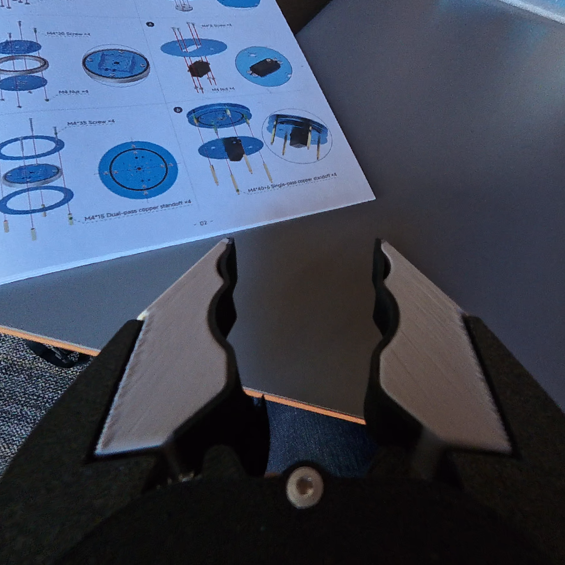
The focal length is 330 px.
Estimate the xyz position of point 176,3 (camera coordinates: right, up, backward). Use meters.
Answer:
(-0.076, 0.205, -0.244)

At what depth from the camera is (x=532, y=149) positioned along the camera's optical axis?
0.792ft

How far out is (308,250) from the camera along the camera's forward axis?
0.185 meters

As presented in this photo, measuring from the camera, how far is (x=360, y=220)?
19.7 cm

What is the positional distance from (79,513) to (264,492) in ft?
0.096

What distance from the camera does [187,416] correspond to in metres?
0.068

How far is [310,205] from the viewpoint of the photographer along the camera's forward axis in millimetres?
196

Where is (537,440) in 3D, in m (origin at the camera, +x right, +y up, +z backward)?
(0.048, -0.030, -0.059)

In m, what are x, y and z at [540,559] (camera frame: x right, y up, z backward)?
(0.035, -0.037, -0.043)

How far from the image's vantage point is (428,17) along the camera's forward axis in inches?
11.42

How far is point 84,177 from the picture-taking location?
182mm

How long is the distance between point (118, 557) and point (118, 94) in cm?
23.1

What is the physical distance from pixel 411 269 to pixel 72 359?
0.920 metres

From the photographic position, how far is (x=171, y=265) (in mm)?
173

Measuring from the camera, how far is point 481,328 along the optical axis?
0.275 feet
